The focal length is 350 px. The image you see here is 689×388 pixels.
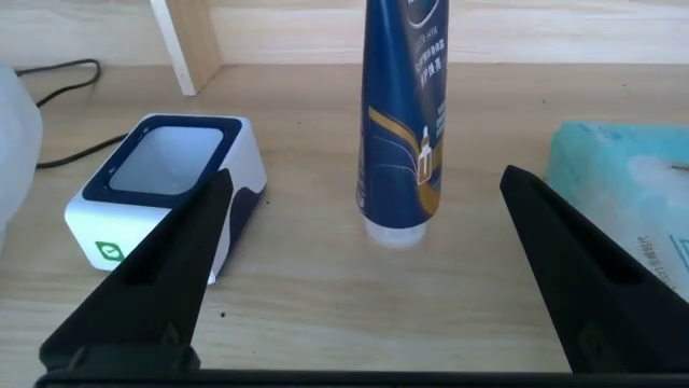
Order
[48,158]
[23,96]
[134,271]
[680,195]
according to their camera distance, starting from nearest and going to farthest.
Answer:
[134,271] → [680,195] → [23,96] → [48,158]

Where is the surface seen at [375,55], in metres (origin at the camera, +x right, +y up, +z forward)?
(0.014, 0.061, 0.155)

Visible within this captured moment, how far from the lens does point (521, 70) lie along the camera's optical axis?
456 millimetres

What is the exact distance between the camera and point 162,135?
25.1 cm

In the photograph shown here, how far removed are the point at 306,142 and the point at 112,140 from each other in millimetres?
209

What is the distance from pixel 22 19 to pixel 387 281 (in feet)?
2.090

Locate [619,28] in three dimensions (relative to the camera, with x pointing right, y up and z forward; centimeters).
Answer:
(34.2, 20.4, 43.1)

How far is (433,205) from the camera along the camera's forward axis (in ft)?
0.732

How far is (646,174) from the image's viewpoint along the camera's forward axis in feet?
0.676

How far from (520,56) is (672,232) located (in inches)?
13.87

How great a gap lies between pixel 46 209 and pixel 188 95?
0.215 metres

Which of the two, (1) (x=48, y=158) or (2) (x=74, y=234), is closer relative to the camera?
(2) (x=74, y=234)

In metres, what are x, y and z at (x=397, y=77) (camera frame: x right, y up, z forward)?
(0.025, 0.052, 0.158)

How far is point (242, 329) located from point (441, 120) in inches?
6.62

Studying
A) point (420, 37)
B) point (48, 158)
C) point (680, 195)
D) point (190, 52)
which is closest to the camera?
point (420, 37)

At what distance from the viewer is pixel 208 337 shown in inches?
8.21

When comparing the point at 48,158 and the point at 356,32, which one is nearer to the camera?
the point at 48,158

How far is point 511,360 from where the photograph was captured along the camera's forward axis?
19.7 cm

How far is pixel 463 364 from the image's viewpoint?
0.195 m

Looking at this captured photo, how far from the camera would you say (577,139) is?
9.59 inches

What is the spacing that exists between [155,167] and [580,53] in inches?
20.28

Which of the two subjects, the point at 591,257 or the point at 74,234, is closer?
the point at 591,257

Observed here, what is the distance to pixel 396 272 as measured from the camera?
241 millimetres
